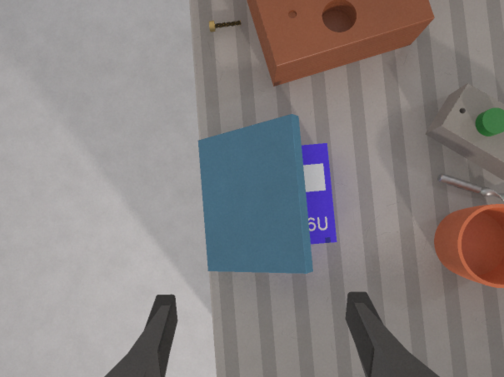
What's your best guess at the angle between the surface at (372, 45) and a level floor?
90°

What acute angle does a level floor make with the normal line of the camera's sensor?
85°

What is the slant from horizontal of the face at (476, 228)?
0°

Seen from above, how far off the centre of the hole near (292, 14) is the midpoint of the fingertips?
24 cm

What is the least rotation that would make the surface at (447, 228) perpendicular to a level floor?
3°

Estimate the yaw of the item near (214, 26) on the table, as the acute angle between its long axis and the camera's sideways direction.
6°

